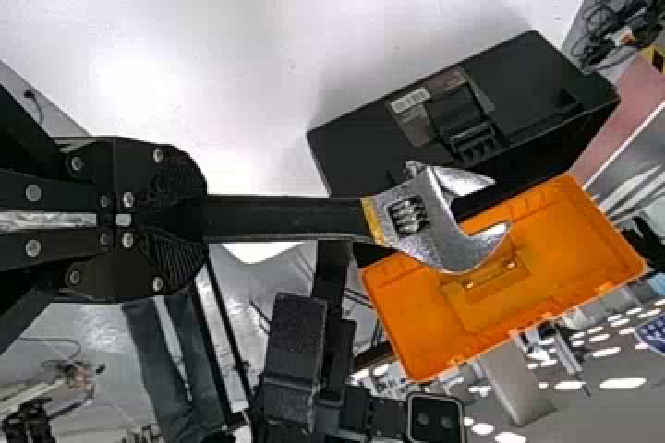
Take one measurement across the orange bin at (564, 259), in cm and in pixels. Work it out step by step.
Physical span: about 36.1 cm
Edges: (386, 328), (608, 223)
Apparent span = sqrt((608 - 386)^2 + (328 - 223)^2) = 246 px
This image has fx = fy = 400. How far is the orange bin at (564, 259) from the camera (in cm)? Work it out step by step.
Distance = focal length * physical span / apparent span = 400 * 36.1 / 246 = 58.7 cm
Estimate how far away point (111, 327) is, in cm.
246.2
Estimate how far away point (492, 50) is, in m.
0.509
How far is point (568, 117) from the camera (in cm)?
44.5
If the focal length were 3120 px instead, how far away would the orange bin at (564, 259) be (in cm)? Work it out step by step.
Distance = focal length * physical span / apparent span = 3120 * 36.1 / 246 = 457.9 cm
